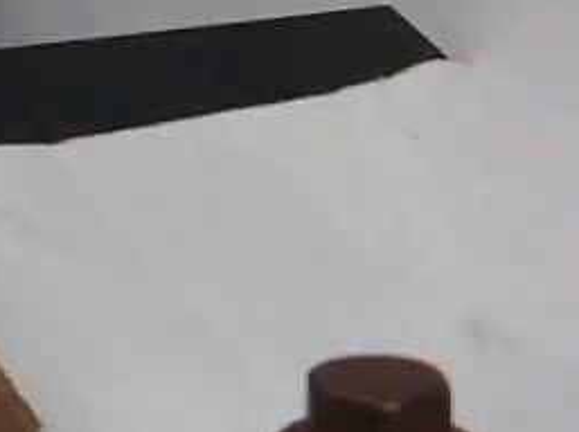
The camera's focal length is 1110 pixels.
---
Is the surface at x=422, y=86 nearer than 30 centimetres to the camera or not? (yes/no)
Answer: no
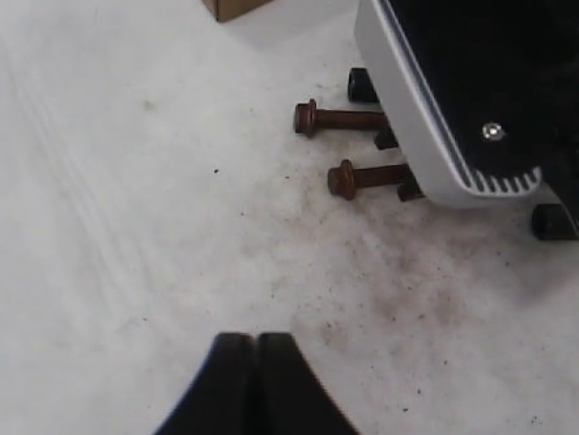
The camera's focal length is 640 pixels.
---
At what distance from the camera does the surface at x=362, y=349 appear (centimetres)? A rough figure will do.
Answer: 30 centimetres.
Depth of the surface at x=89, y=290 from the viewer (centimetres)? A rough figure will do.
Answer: Close to 30 centimetres.
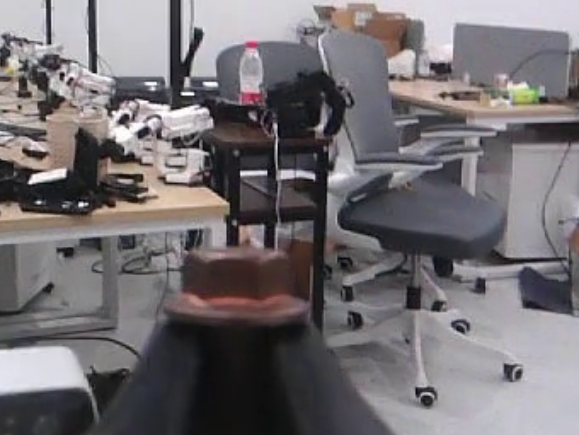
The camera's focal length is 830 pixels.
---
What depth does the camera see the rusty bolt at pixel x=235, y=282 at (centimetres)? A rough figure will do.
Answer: It's 11 centimetres away.
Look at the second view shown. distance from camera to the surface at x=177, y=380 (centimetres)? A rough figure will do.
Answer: Roughly 29 centimetres.
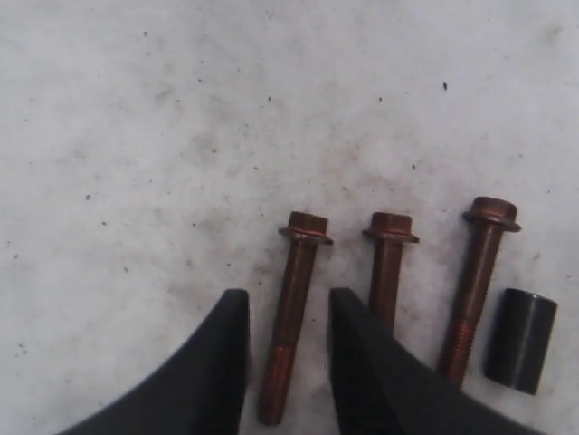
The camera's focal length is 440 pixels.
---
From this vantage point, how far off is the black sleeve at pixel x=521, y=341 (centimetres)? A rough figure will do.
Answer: Depth: 16 centimetres.
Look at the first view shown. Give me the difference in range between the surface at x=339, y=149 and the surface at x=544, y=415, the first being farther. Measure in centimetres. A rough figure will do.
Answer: By about 11 centimetres.
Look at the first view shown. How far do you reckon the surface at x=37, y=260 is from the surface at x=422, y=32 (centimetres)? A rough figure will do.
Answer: Around 42 centimetres.
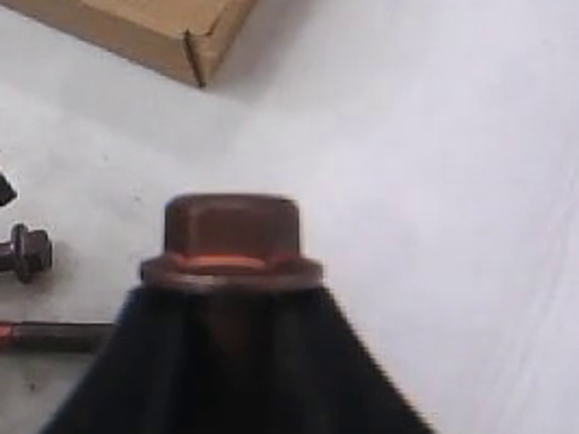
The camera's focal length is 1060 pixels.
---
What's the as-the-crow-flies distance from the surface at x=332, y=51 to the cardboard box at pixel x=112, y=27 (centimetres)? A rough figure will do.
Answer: I get 8 centimetres.
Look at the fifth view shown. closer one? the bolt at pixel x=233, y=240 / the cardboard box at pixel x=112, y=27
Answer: The nearer one is the bolt.
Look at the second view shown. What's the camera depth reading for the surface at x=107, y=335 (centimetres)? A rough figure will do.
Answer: Looks like 29 centimetres.
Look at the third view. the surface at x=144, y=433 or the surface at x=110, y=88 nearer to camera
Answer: The surface at x=144, y=433 is closer.
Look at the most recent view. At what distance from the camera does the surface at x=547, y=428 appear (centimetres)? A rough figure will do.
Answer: Its depth is about 35 centimetres.
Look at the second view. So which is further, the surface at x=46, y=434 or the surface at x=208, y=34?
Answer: Looks like the surface at x=208, y=34.
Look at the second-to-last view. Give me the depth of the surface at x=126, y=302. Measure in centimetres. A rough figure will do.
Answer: Its depth is about 16 centimetres.
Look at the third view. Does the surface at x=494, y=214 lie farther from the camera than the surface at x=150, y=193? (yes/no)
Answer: yes
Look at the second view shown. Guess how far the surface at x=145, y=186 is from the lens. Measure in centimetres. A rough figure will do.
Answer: It's roughly 32 centimetres from the lens.
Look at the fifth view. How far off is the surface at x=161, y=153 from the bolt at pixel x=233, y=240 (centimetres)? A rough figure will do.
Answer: Roughly 28 centimetres.
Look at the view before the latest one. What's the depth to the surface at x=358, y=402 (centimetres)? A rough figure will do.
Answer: About 9 centimetres from the camera.
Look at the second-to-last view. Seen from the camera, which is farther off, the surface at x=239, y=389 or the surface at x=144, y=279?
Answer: the surface at x=144, y=279
